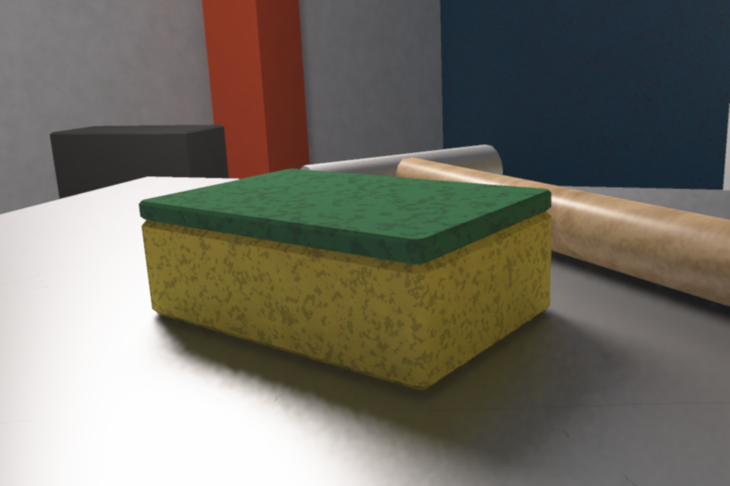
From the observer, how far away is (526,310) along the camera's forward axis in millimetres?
209

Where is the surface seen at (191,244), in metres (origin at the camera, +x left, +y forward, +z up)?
(0.051, 0.215, 0.000)

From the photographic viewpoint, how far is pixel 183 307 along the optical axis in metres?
0.224

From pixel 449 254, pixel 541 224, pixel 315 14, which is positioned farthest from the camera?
pixel 315 14

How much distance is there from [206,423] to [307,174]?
121 millimetres

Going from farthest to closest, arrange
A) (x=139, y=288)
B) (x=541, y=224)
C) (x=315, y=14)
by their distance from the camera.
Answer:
(x=315, y=14) > (x=139, y=288) > (x=541, y=224)

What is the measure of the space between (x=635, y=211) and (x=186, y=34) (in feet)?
9.590

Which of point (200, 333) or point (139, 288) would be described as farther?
point (139, 288)

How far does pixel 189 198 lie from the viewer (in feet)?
0.746

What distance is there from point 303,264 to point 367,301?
0.85 inches

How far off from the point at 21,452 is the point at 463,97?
13.062 feet

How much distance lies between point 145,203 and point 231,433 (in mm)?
94

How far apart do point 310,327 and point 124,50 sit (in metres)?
2.815

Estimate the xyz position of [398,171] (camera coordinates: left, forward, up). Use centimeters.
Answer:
(-1.7, 37.3, 3.6)

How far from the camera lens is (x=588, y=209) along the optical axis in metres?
0.256

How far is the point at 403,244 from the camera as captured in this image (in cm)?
16.5

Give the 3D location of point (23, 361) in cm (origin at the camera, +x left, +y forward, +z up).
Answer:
(9.5, 20.4, -3.3)

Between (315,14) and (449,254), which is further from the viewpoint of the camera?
(315,14)

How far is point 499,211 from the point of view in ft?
0.624

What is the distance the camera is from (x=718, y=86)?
3.063 meters

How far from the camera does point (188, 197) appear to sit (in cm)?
23.0

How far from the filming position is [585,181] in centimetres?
358.3
